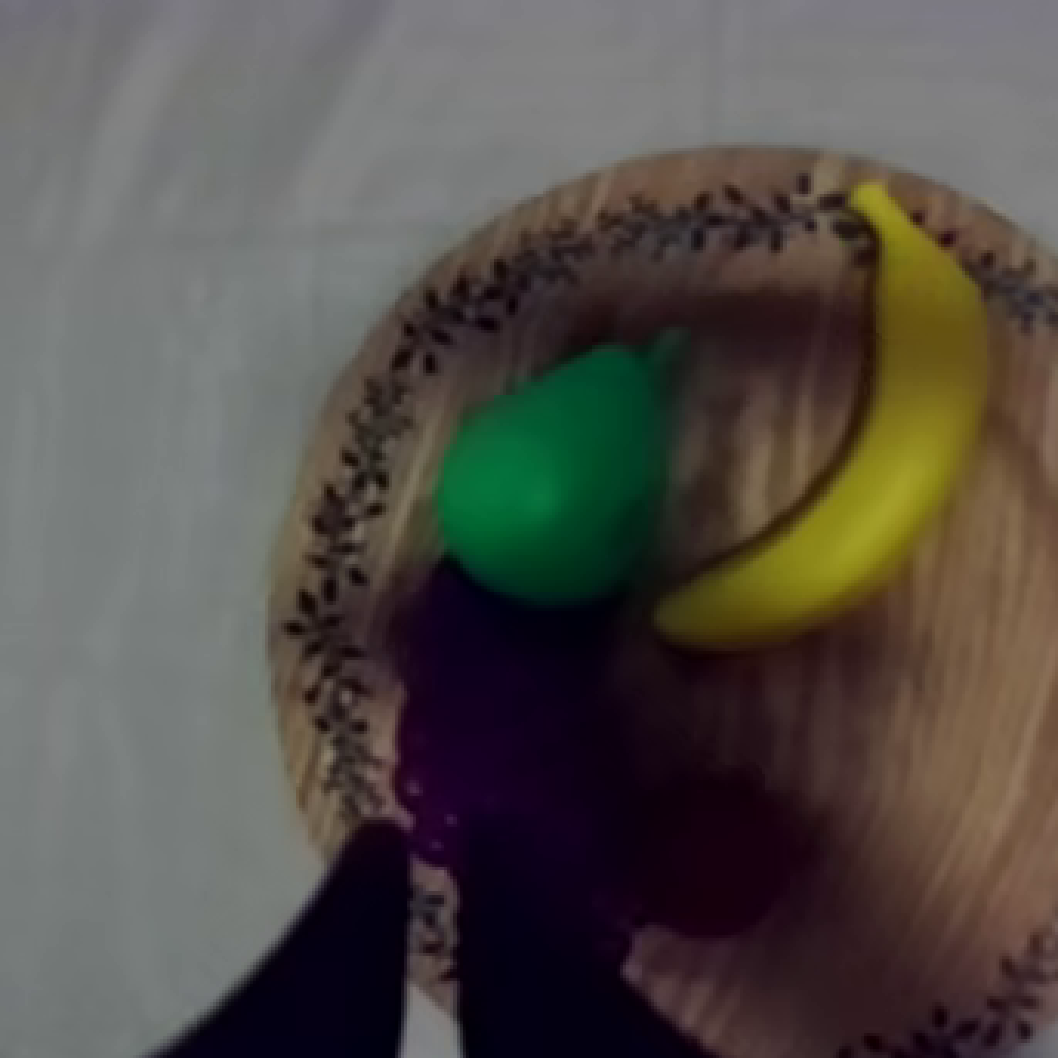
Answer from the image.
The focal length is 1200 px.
Set the gripper width for the pear at (556,479): how wide is it? Give it in millimeters.
about 65 mm
Find the distance between the grapes at (504,741) and the pear at (556,479). Give it in millimeters.
about 75 mm
Estimate the camera's range to the banana at (862,464). Give it in millimeters.
about 322 mm
